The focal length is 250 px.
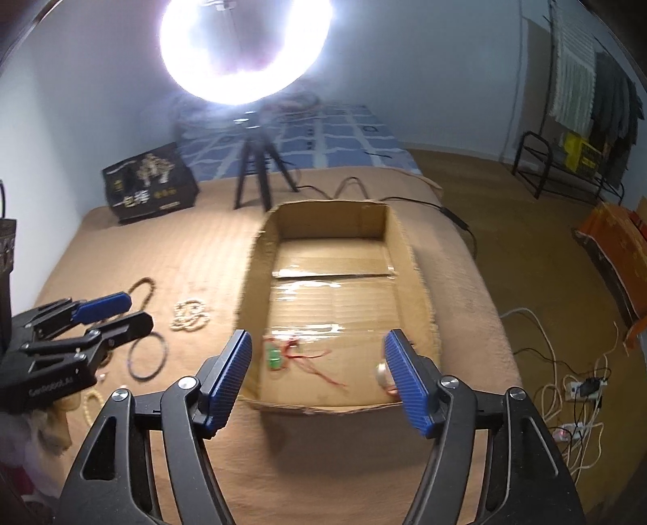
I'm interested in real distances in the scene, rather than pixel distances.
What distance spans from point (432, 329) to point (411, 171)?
19.24 inches

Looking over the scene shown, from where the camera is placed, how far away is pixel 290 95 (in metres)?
0.88

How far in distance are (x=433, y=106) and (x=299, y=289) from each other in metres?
1.65

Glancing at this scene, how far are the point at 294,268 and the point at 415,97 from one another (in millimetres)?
1565

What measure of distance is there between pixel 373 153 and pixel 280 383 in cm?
63.9

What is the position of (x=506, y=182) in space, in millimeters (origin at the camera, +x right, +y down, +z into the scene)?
(1208, -554, 1196)

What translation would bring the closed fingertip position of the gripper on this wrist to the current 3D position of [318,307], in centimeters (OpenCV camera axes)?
(-0.1, 0.9, 15.8)

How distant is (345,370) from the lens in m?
0.23

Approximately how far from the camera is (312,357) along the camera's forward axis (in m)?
0.24

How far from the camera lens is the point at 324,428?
199 millimetres

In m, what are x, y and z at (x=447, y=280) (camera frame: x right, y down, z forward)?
(0.179, 0.017, 0.313)

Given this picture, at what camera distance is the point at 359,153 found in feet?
2.12

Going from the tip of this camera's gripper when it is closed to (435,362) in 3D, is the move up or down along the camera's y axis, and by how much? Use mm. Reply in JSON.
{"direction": "down", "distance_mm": 40}

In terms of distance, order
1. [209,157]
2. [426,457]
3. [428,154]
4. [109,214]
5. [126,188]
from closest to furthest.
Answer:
[426,457] → [126,188] → [109,214] → [209,157] → [428,154]

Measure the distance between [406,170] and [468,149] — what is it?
1.41 metres

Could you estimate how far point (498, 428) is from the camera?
5.6 cm

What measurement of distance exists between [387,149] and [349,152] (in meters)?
0.13

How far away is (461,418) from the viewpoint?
2.16 inches

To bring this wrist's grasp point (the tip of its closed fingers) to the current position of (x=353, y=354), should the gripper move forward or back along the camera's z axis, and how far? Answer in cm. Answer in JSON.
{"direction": "forward", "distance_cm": 11.5}

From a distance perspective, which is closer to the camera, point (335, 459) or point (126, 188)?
point (335, 459)

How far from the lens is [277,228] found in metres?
0.35

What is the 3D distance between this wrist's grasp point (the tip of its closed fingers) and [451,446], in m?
0.09

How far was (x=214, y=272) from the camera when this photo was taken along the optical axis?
0.34 m

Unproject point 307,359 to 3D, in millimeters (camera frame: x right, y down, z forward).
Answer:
(-12, 93, 243)

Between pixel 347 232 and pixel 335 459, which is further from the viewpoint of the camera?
pixel 347 232

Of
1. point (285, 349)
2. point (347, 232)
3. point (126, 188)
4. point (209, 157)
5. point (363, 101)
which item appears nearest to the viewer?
point (285, 349)

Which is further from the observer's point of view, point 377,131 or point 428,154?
point 428,154
